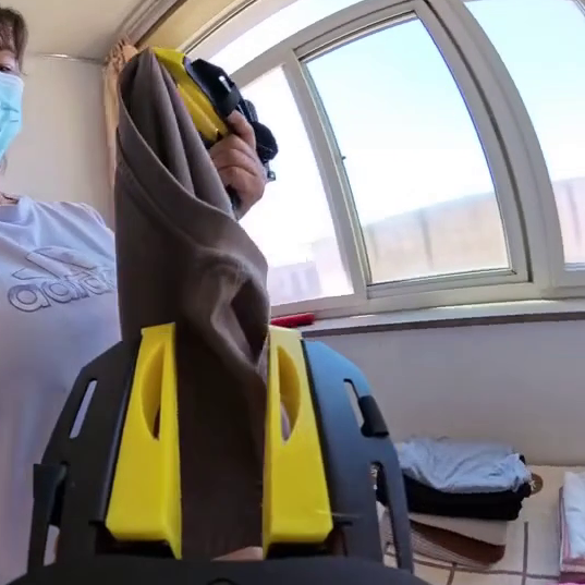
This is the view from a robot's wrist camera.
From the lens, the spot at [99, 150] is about 166.5 centimetres away.
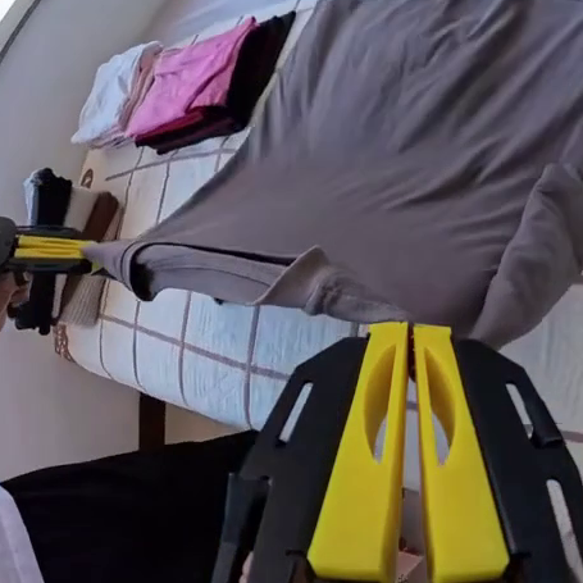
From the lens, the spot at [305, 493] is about 6.7 centimetres away.
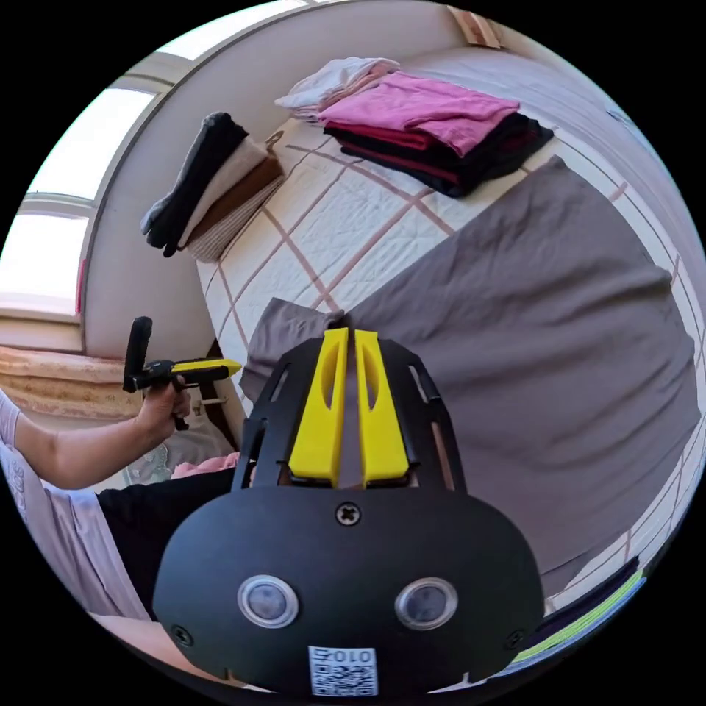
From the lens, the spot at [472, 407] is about 20.3 centimetres away.
